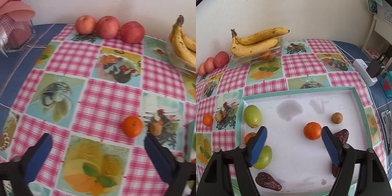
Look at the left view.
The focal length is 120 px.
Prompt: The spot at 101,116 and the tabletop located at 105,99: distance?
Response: The estimated distance from the tabletop located at 105,99 to the spot at 101,116 is 36 mm.

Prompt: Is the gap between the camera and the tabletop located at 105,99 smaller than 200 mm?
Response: No.

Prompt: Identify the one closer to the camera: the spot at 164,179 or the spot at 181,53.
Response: Between the spot at 164,179 and the spot at 181,53, the lens is nearest to the spot at 164,179.

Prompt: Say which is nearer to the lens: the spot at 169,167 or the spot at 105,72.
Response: In the comparison between the spot at 169,167 and the spot at 105,72, the closer to the camera is the spot at 169,167.

